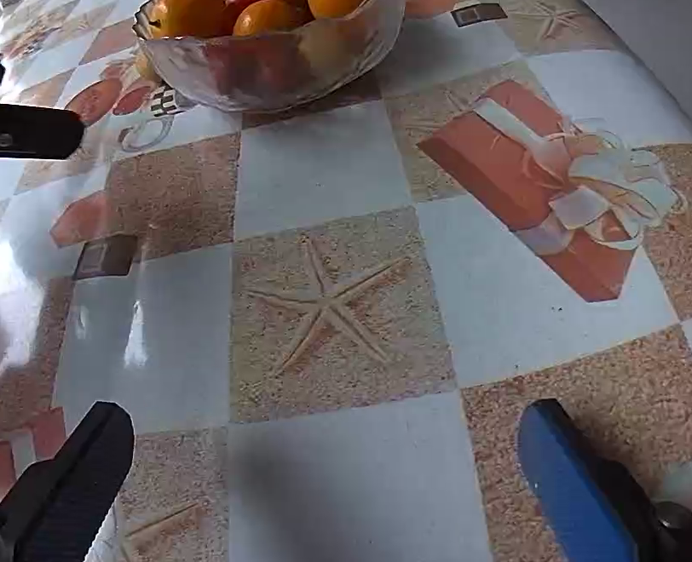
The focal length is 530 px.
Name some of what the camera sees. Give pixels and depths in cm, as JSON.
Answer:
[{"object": "patterned table", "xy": [353, 187], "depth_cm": 18.0}]

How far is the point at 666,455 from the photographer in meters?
0.104

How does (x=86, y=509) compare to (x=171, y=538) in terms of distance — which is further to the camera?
(x=171, y=538)

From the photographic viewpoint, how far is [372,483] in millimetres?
120

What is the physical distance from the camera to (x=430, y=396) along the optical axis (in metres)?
0.130

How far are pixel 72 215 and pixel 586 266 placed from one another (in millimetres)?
199

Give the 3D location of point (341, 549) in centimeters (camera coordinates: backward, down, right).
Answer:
(-11.1, 6.3, -0.1)

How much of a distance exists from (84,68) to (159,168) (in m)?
0.160

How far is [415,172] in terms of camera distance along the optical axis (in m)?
0.178

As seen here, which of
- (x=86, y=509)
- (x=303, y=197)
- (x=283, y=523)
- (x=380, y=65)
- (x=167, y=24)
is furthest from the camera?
(x=380, y=65)

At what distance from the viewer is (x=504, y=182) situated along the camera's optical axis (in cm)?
16.6

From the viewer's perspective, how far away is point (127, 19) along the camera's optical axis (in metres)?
0.342

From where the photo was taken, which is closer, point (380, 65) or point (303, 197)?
point (303, 197)

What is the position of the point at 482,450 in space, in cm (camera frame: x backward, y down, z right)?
(-11.9, 4.1, 3.3)

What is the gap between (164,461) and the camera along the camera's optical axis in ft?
0.432

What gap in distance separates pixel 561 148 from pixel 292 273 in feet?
0.332

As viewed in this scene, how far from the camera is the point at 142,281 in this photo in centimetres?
17.2

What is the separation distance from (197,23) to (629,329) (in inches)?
8.09
